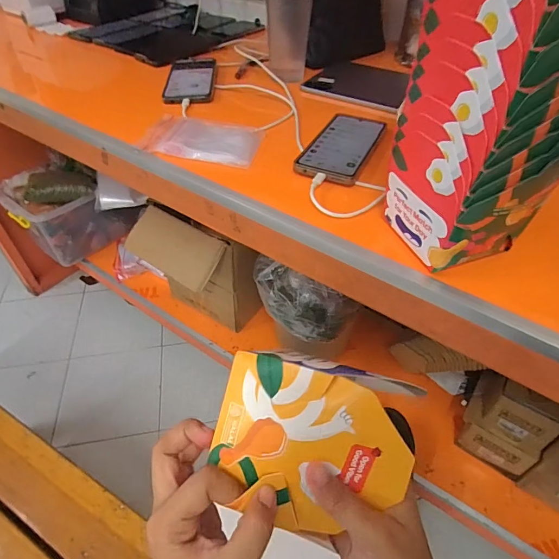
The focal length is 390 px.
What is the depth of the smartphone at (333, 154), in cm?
51.3
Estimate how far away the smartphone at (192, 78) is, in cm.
68.3
